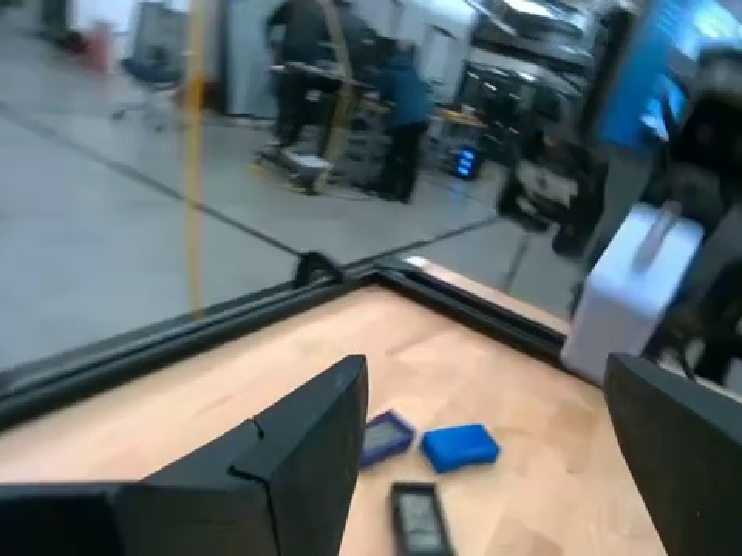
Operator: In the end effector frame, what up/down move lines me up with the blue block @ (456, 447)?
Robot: 21.3 cm down in the wrist view.
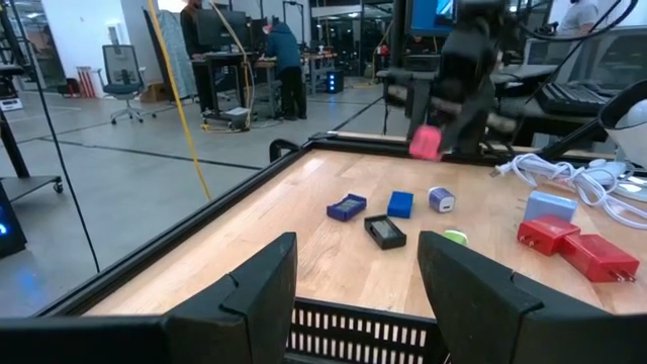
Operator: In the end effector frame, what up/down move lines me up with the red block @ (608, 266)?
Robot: 14.8 cm down in the wrist view.
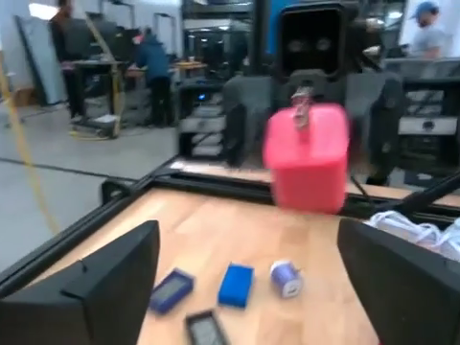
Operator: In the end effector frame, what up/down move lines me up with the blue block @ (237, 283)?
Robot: 20.4 cm down in the wrist view.
